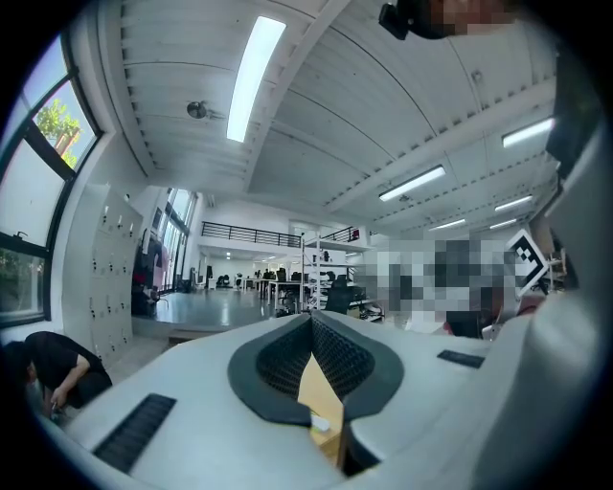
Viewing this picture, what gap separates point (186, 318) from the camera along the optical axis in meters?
1.860

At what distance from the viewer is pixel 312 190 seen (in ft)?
8.904

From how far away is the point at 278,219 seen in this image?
4.490m

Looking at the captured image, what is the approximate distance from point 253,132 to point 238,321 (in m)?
2.910

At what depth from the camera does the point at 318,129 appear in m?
1.448

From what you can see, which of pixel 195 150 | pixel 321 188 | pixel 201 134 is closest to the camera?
pixel 201 134

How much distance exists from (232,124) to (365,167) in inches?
74.06

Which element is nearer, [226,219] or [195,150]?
[195,150]

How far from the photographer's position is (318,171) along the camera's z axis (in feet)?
7.174

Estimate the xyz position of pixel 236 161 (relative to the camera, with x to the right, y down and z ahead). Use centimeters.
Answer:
(-107.6, -124.0, 186.0)

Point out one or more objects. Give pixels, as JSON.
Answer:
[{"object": "box", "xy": [329, 445]}]

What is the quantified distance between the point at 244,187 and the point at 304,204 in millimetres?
1281

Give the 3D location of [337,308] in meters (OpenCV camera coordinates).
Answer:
(0.406, 0.891, 1.858)

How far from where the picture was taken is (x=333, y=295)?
6.781 ft

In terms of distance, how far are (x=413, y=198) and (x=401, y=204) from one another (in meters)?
0.357

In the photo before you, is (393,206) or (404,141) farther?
(393,206)

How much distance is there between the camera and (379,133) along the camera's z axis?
1422 mm

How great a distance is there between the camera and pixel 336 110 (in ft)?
3.917
